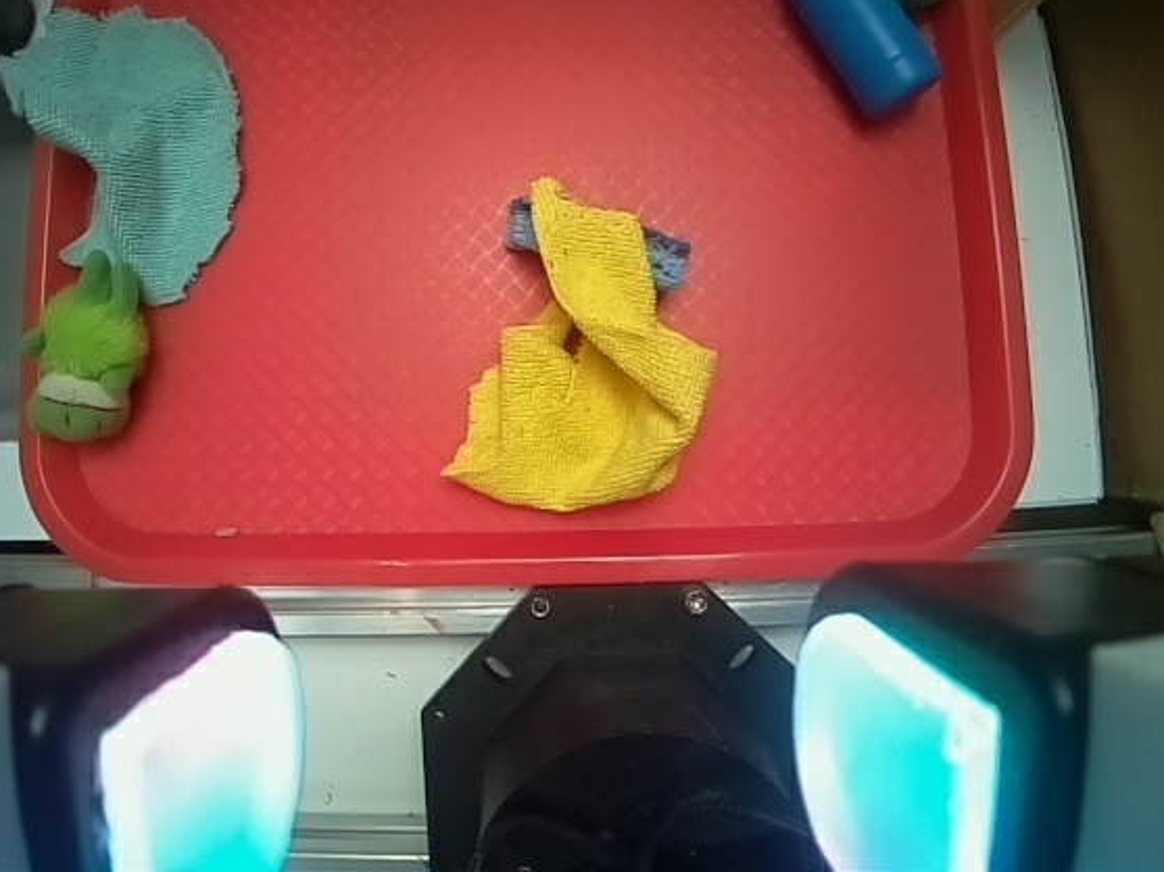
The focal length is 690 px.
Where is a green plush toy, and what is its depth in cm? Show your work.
Location: (86, 341)
Edges: (85, 261), (85, 441)
Size in the image = 441 − 261 = 180 px
Real size ≈ 7.4 cm
Distance = focal length × real size / size in the image = 690 × 7.4 / 180 = 28.4 cm
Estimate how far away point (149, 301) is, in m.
0.288
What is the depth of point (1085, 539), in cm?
28.7
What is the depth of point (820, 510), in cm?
28.7
